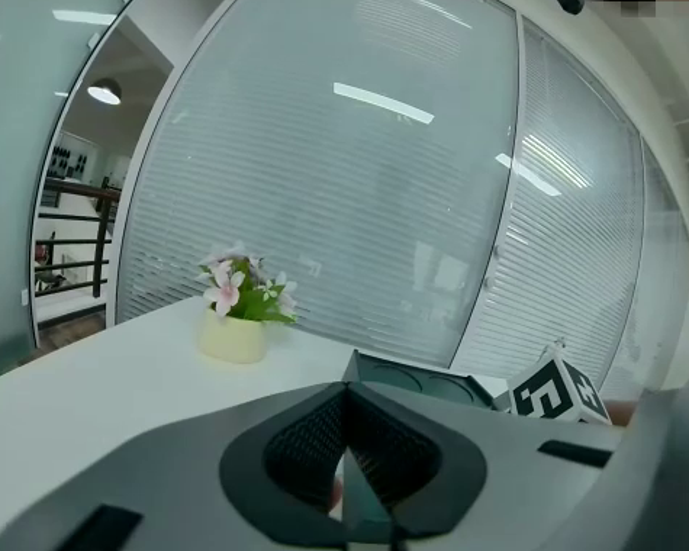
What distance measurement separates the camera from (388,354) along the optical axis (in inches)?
23.58

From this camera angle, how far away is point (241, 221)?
1.780 ft

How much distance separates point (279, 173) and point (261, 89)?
28.0 centimetres

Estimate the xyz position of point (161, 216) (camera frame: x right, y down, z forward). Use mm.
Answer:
(-536, -171, 526)

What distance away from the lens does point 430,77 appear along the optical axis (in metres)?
0.505

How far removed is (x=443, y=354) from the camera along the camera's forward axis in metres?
0.604

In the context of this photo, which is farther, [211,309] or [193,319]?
[193,319]

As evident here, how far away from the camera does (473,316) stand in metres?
0.585

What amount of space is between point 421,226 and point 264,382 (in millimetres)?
510

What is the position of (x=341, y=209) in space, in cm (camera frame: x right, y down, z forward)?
(-0.8, -17.0, 54.9)

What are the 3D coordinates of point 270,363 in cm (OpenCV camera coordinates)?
(-13.8, 16.4, 38.3)

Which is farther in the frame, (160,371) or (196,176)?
(196,176)

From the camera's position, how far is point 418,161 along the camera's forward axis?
1.766 ft

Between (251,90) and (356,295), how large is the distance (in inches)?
26.21

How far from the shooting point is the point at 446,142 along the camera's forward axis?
53.3 cm

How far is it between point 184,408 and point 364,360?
0.879ft

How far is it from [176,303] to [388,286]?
536mm

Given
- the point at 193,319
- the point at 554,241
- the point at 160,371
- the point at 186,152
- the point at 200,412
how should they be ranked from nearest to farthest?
the point at 200,412 → the point at 160,371 → the point at 193,319 → the point at 186,152 → the point at 554,241

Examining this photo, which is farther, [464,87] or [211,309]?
[464,87]

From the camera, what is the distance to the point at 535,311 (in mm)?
595

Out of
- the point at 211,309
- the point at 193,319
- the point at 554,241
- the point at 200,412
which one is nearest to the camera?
the point at 200,412

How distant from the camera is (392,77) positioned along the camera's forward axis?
50.4 cm

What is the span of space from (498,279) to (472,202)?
245mm
